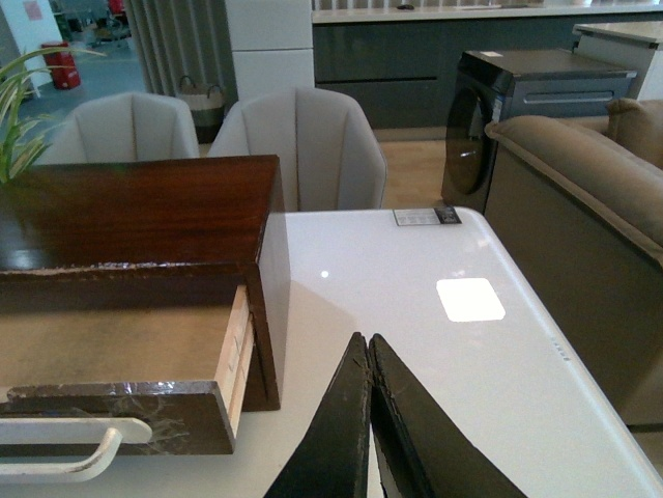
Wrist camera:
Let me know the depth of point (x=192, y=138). 43.6 in
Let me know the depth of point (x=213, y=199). 18.1 in
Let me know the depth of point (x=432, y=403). 2.9 in
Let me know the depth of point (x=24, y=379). 14.3 in
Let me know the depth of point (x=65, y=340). 15.6 in
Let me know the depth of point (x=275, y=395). 18.0 in
